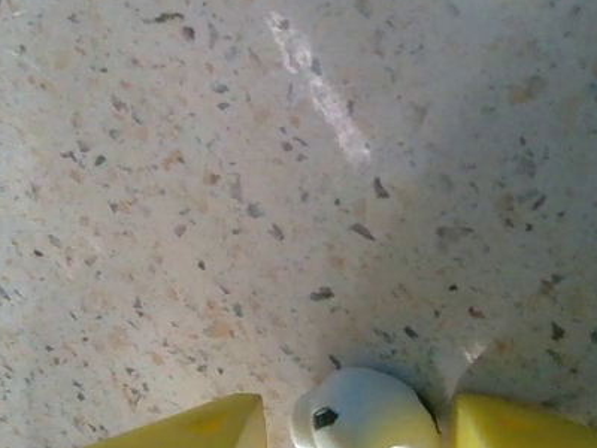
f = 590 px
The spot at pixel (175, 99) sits 9.2 centimeters from the camera.
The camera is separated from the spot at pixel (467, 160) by 7.4 centimeters.
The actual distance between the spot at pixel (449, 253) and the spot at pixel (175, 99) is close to 4.8 centimeters.
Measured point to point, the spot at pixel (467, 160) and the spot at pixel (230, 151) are 3.7 centimeters apart.
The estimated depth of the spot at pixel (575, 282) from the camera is 7.3 centimeters.
